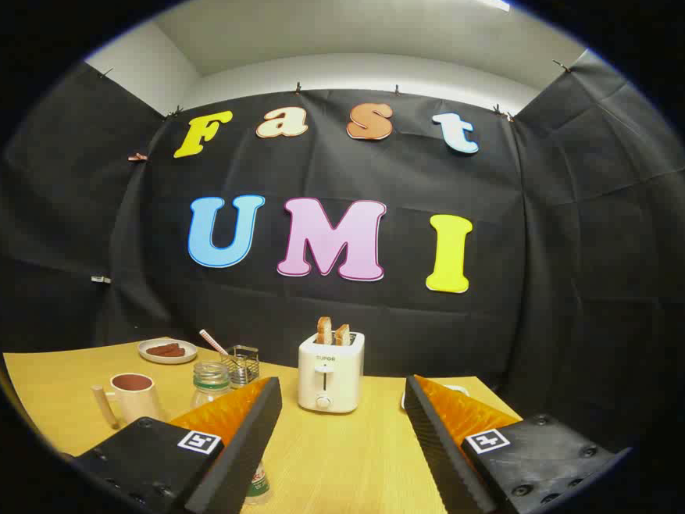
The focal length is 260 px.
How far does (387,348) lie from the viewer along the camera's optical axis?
2.442ft

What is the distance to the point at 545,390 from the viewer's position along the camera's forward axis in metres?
0.51

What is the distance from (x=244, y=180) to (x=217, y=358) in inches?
29.78

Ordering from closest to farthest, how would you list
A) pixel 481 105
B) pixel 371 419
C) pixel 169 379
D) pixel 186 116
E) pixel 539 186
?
pixel 371 419 < pixel 169 379 < pixel 539 186 < pixel 481 105 < pixel 186 116

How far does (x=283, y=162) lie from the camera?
925 mm

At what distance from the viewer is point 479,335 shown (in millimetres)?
726

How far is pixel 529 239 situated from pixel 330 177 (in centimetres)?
78.3

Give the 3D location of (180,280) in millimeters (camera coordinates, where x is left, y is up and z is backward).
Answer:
(648, -93, -876)

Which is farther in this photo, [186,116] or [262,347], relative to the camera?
[186,116]

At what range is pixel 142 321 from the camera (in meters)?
0.88

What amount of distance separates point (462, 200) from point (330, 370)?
0.77 metres

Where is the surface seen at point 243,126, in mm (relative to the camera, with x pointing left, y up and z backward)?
(472, 727, -1008)

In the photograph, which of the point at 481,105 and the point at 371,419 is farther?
the point at 481,105

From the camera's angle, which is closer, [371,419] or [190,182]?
[371,419]

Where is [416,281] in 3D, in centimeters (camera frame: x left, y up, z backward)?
(-23.4, -8.7, -78.0)

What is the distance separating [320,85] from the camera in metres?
1.04

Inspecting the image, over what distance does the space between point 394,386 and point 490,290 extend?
484 millimetres

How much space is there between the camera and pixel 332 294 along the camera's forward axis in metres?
0.80

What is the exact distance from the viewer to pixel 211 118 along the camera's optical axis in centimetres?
106.3

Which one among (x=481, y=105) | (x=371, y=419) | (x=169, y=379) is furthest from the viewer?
(x=481, y=105)

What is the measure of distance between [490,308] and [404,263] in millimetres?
348

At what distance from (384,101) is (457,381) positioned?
127.9cm

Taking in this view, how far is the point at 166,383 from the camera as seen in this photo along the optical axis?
439mm
